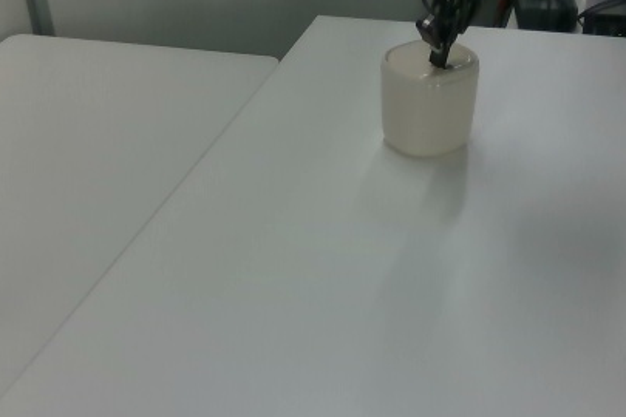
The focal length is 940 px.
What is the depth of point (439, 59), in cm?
136.0
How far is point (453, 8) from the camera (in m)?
1.284
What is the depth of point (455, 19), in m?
1.290
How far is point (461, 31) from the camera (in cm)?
134.5
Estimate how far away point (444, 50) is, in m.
1.347
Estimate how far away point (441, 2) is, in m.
1.268
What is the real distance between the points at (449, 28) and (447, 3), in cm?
4.8
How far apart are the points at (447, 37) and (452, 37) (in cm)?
1.9
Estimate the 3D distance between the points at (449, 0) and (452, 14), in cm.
2.9
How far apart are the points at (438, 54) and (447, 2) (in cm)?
9.9
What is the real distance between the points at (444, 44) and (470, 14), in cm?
5.8
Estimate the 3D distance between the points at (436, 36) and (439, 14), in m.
0.031
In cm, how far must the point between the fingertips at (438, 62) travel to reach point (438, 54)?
2.8
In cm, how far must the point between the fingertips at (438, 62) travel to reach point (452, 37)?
4.8
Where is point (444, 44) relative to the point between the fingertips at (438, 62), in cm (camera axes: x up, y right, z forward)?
1.6, 0.0, -4.7
